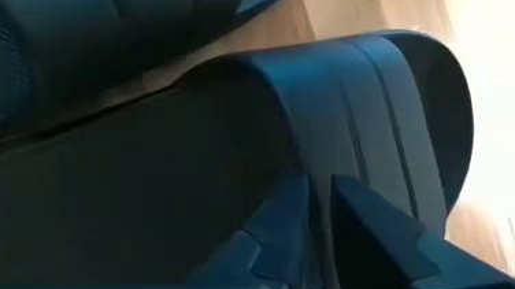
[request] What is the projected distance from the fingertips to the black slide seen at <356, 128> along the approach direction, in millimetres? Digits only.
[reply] 16
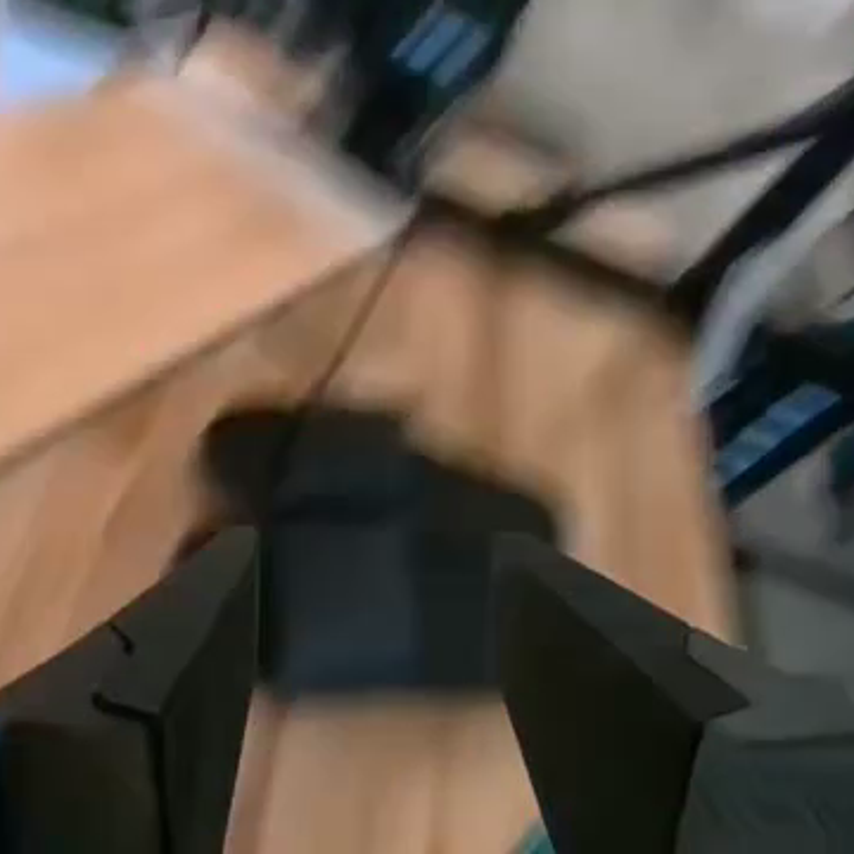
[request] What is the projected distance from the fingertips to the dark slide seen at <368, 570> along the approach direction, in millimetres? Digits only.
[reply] 285
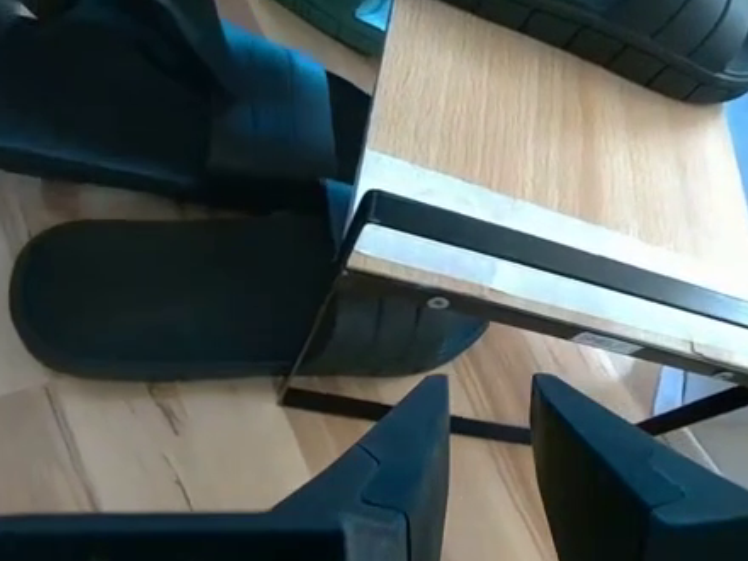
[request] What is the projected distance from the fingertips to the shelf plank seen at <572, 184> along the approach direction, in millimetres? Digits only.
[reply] 163
